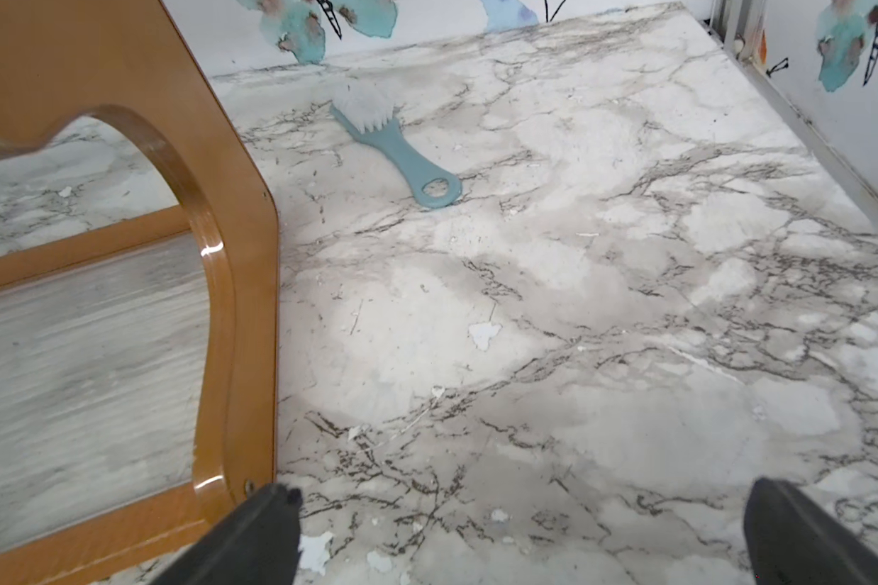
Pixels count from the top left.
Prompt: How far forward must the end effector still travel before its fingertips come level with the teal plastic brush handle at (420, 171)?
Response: 239 millimetres

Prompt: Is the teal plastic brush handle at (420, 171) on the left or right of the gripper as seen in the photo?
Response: Left

